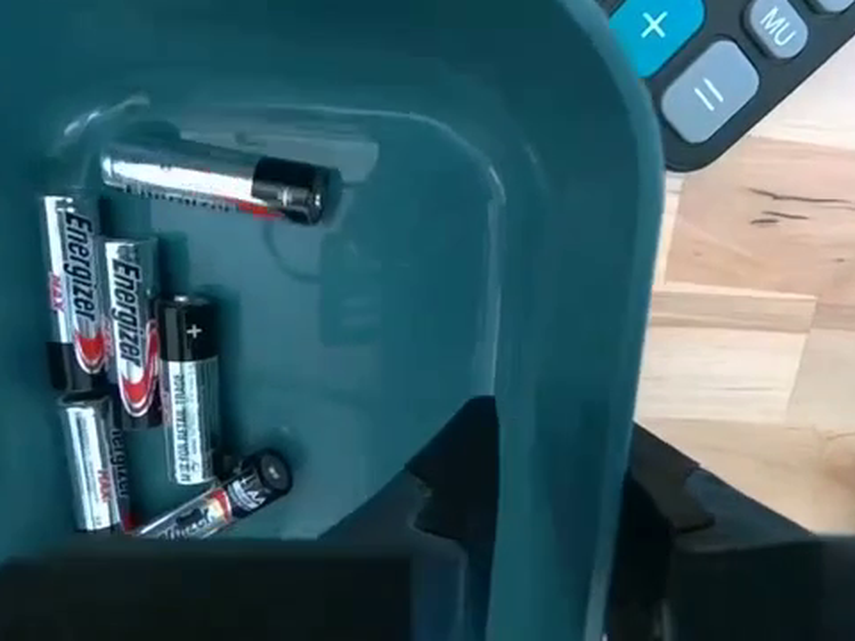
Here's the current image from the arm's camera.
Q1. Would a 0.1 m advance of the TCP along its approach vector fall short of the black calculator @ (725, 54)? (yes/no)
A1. no

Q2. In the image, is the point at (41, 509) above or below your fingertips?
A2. below

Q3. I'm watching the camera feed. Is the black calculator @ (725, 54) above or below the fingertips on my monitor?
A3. above

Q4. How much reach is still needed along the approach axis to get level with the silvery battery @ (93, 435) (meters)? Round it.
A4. around 0.03 m

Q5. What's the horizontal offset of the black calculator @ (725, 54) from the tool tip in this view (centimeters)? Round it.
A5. right 5 cm

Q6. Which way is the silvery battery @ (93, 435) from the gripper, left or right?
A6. left

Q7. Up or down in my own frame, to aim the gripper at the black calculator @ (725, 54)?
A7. up

